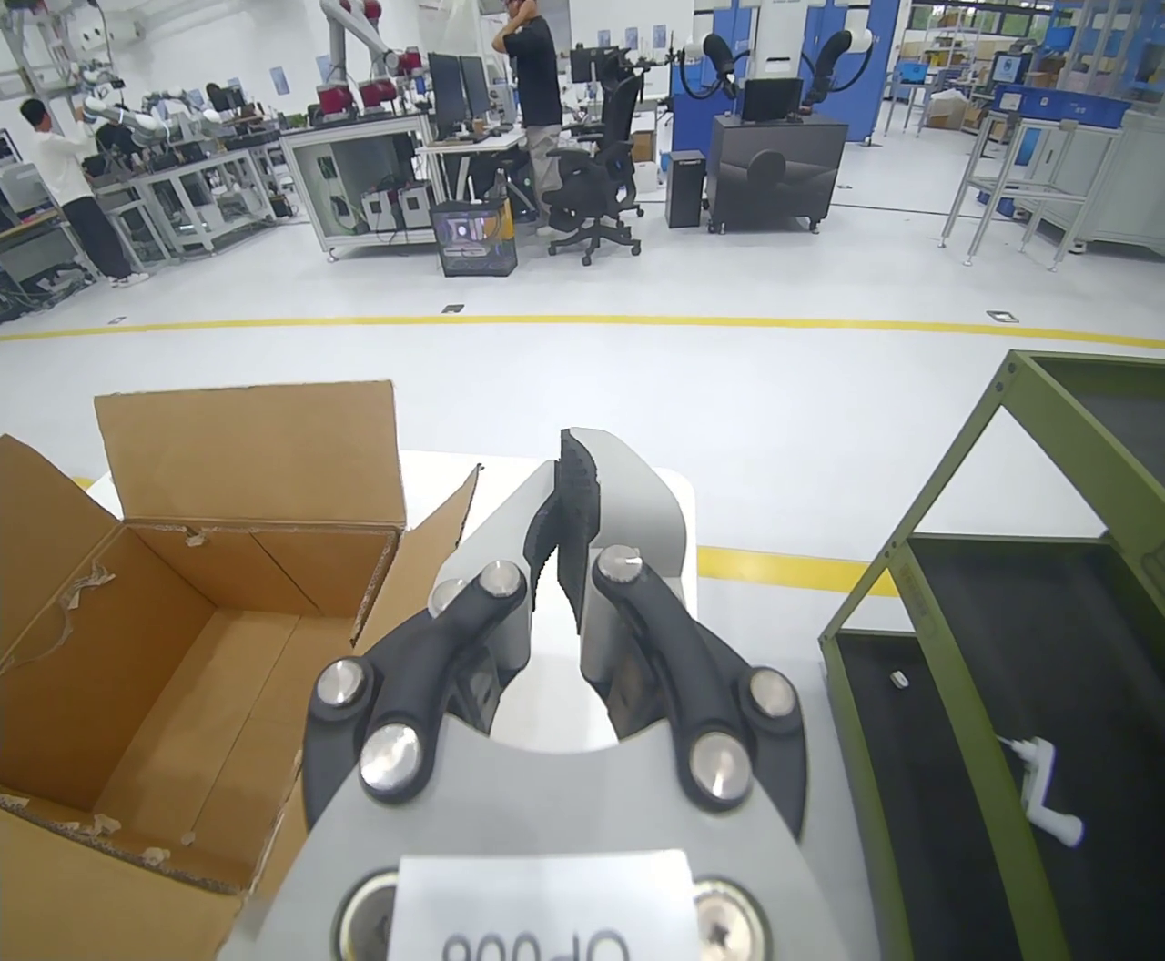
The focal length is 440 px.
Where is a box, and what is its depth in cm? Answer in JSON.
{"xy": [167, 642], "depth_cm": 45.1}
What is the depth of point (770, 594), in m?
1.10
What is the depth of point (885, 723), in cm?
77.1
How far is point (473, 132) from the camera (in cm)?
283.4
